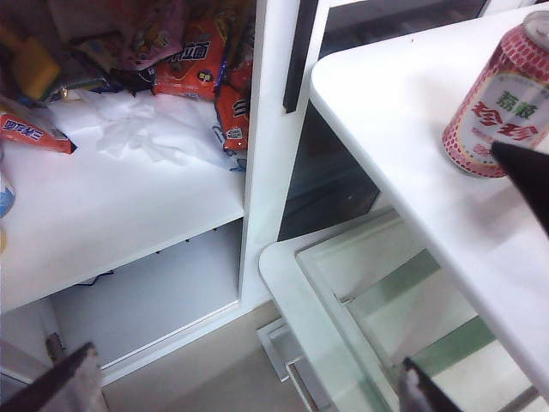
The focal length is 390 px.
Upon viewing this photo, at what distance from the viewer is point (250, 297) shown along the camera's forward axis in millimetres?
987

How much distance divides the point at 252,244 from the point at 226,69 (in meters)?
0.325

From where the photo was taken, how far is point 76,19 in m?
0.780

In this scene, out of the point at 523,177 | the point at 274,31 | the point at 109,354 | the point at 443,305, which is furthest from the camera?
the point at 109,354

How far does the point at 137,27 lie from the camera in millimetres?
765

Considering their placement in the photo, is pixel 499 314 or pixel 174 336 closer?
pixel 499 314

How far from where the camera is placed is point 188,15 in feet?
2.402

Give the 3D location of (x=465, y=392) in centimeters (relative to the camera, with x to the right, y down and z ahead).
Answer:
(28.5, 28.8, 60.6)

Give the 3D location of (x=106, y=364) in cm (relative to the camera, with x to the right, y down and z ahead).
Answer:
(-40.3, 36.2, 90.1)

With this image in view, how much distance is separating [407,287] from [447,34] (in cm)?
36.0

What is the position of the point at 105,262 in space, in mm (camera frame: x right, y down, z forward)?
(-265, 83, 588)

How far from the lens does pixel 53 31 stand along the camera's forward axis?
2.614 ft

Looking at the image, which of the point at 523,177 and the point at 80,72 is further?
the point at 80,72

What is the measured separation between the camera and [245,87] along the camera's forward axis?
0.708 meters

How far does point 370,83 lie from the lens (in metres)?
0.377

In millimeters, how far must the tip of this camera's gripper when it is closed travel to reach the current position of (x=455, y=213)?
255

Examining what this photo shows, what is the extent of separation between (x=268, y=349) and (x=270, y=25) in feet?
2.758

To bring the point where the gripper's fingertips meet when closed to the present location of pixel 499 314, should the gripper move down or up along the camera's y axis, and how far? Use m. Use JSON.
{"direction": "down", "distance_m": 0.033}

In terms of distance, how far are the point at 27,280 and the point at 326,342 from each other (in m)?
0.461

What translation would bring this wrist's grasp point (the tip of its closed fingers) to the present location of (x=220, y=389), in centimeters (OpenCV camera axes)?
(-14.0, 40.8, 86.1)

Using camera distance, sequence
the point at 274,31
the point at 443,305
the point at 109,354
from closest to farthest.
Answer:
the point at 274,31, the point at 443,305, the point at 109,354

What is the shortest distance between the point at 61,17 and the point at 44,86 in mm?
159

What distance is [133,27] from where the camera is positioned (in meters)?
0.782

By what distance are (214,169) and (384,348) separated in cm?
41.6

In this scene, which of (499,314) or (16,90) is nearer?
(499,314)

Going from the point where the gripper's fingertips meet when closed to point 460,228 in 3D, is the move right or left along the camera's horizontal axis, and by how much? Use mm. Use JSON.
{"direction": "right", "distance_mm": 144}

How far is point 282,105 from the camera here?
44.3cm
